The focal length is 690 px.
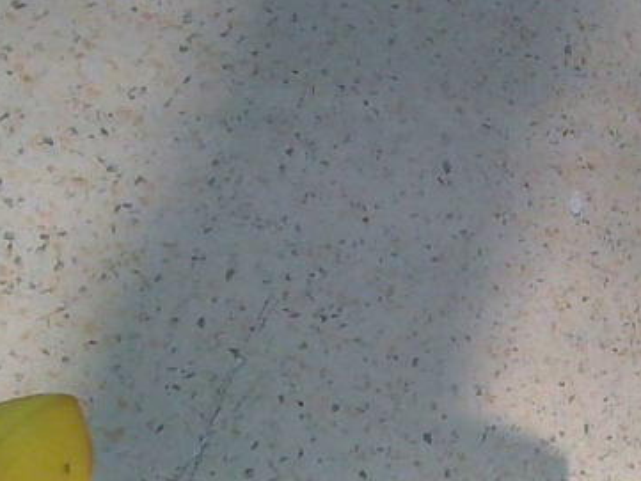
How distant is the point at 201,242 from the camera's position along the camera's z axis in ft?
0.815

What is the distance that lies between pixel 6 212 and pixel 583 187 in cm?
22.3

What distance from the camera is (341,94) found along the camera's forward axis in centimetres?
26.6

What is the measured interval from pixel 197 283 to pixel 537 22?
18.3cm

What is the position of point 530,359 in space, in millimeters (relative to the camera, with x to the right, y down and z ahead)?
(86, 49, 280)

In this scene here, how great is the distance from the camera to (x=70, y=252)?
23.7cm

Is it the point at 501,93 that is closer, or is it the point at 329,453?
the point at 329,453

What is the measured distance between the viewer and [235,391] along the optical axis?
9.78 inches

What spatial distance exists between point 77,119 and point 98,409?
94 millimetres

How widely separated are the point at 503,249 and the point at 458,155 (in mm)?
43

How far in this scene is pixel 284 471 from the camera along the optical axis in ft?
0.823

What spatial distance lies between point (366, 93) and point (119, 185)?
0.097 metres

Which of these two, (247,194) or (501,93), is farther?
(501,93)

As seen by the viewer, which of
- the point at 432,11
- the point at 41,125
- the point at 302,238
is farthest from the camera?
the point at 432,11

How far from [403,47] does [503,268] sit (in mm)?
100

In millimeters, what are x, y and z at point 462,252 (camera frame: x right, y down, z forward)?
(57, 5, 275)

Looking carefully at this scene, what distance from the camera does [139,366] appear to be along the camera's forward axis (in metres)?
0.241

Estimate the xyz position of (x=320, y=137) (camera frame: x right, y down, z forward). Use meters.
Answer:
(0.000, -0.039, 0.262)

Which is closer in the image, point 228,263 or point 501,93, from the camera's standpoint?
point 228,263

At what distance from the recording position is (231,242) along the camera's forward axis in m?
0.251

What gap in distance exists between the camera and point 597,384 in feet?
0.944

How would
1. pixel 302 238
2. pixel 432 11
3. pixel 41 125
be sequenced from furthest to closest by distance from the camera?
pixel 432 11 > pixel 302 238 > pixel 41 125

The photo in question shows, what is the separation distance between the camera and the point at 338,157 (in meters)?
0.264
